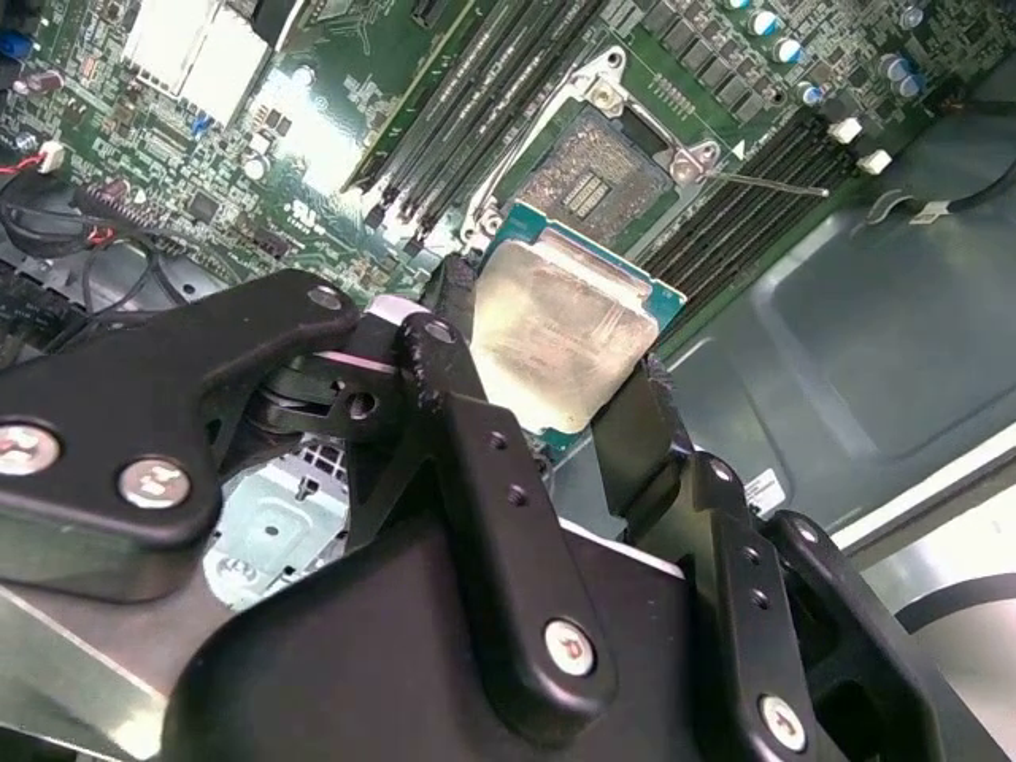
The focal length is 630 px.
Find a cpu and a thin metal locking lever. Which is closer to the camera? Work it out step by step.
Cpu: at (564, 337), depth ≈ 14.3 cm
Thin metal locking lever: at (765, 183), depth ≈ 27.1 cm
Depths: 14.3 < 27.1
Answer: cpu
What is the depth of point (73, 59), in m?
0.25
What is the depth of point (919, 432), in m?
0.19
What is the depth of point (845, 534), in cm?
18.3
